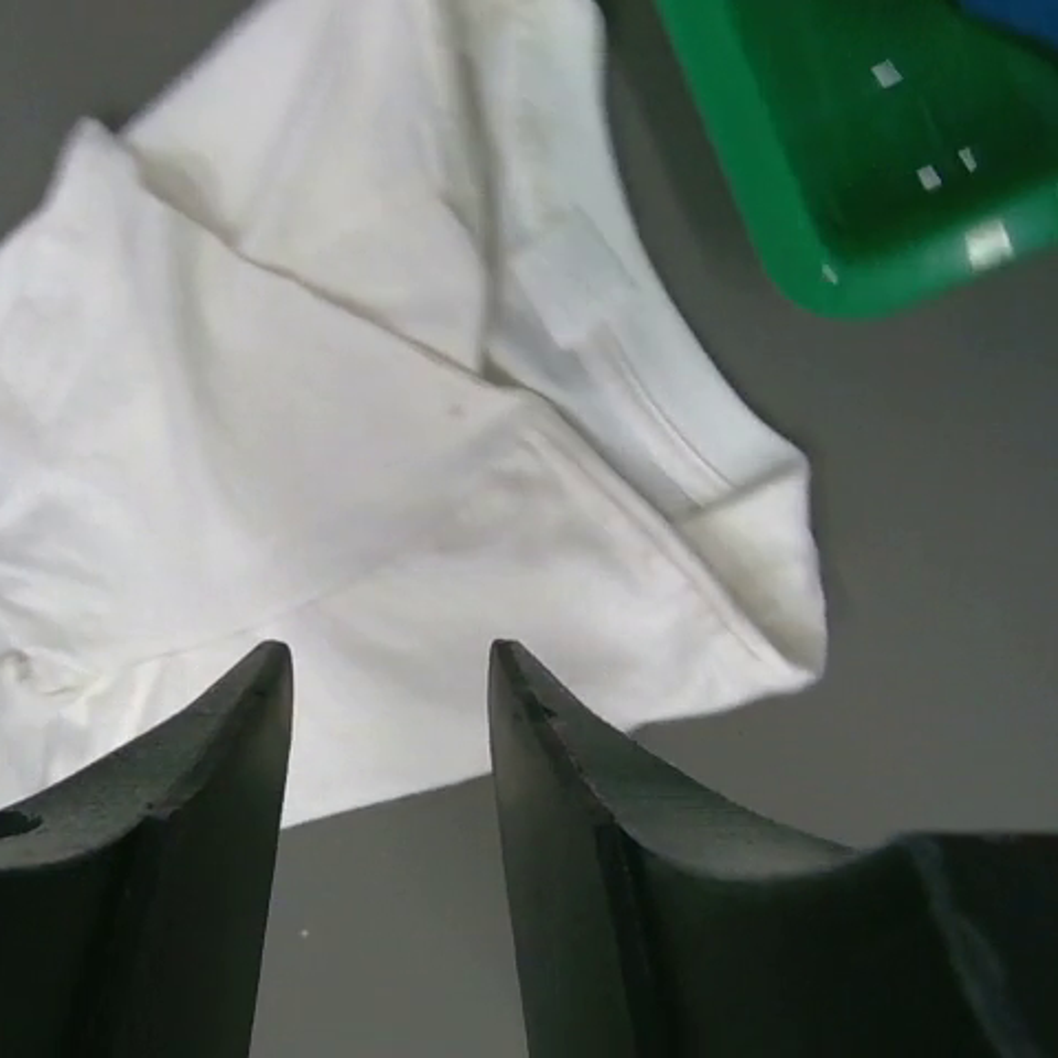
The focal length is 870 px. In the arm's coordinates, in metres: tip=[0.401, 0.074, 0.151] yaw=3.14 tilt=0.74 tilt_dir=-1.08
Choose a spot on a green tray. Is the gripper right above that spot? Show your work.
Green tray: pixel (907, 148)
Where the gripper would land: (559, 511)
Gap right in the image ≈ 0.082 m
Gap up in the image ≈ 0.098 m
Image right, in the arm's axes = (cos(yaw), sin(yaw)) = (cos(3.14), sin(3.14)) = (-1.000, 0.002)
Image up, in the arm's axes = (-sin(yaw), cos(yaw)) = (-0.002, -1.000)
Move = gap right × image right + gap up × image up = 0.082 × (-1.000, 0.002) + 0.098 × (-0.002, -1.000) = (-0.082, -0.098) m
Goal = tip + move = (0.401, 0.074) + (-0.082, -0.098) = (0.319, -0.024) m
Distance to move = √((-0.082)² + (-0.098)²) = 0.128 m
Lined up (within 0.02 m)? 0.128 ≥ 0.02, so no
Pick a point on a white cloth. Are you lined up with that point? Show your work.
White cloth: pixel (329, 369)
Where the gripper would land: (559, 511)
Gap right in the image ≈ -0.076 m
Gap up in the image ≈ 0.041 m
Image right, in the arm's axes = (cos(yaw), sin(yaw)) = (cos(3.14), sin(3.14)) = (-1.000, 0.002)
Image up, in the arm's axes = (-sin(yaw), cos(yaw)) = (-0.002, -1.000)
Move = gap right × image right + gap up × image up = -0.076 × (-1.000, 0.002) + 0.041 × (-0.002, -1.000) = (0.076, -0.041) m
Goal = tip + move = (0.401, 0.074) + (0.076, -0.041) = (0.477, 0.033) m
Distance to move = √(0.076² + (-0.041)²) = 0.086 m
Lined up (within 0.02 m)? 0.086 ≥ 0.02, so no
